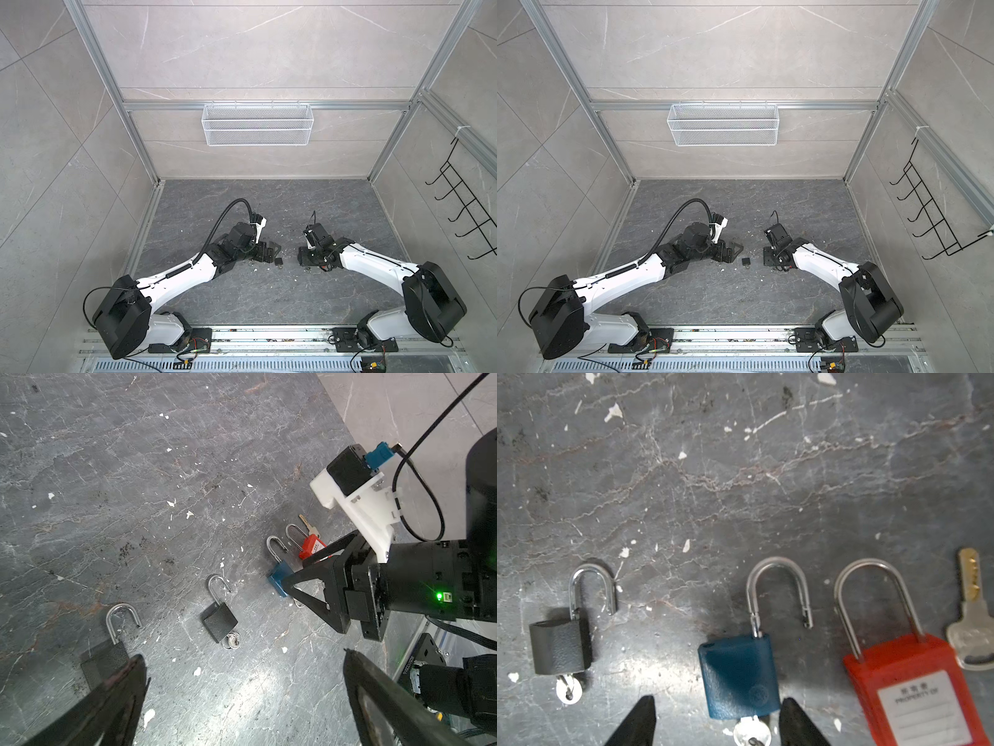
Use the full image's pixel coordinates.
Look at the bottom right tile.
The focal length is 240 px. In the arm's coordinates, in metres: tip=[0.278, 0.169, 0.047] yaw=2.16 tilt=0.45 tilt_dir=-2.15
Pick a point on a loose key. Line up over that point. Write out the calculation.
Loose key: pixel (977, 632)
Going straight down, the gripper lands at: (724, 678)
Error right in the image ~ 0.115 m
Error up in the image ~ 0.025 m
Image right, in the arm's axes = (cos(yaw), sin(yaw)) = (cos(2.16), sin(2.16)) = (-0.556, 0.831)
Image up, in the arm's axes = (-sin(yaw), cos(yaw)) = (-0.831, -0.556)
Move = error right * image right + error up * image up = 0.115 * (-0.556, 0.831) + 0.025 * (-0.831, -0.556) = (-0.085, 0.082) m
Goal = tip + move = (0.278, 0.169) + (-0.085, 0.082) = (0.193, 0.251) m
Distance to move = sqrt((-0.085)**2 + 0.082**2) = 0.118 m
Lined up before moving (within 0.02 m)? 0.118 >= 0.02, so no
